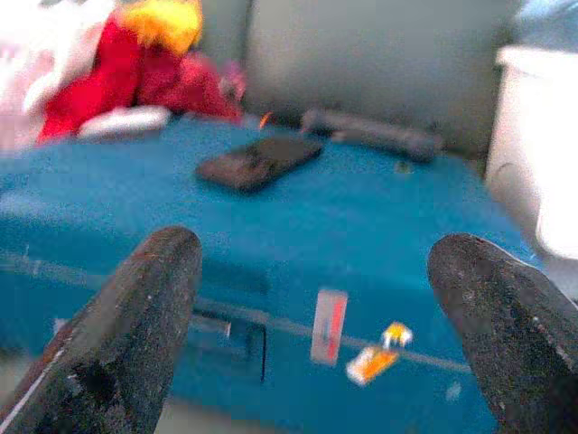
Prompt: Depth of point (133, 161) from the viewer? (Unit: cm) Round it. Digits only.
Response: 43

Prompt: Taking 60 cm as the threshold, is point (256, 302) beyond it from the camera? (yes/no)
Response: no

Prompt: Determine whether point (534, 322) is positioned at a distance of less than 12 cm from the camera. (yes/no)
Response: yes

Prompt: Depth reading at point (515, 318)? (Unit: cm) Round it. Digits only.
Response: 7

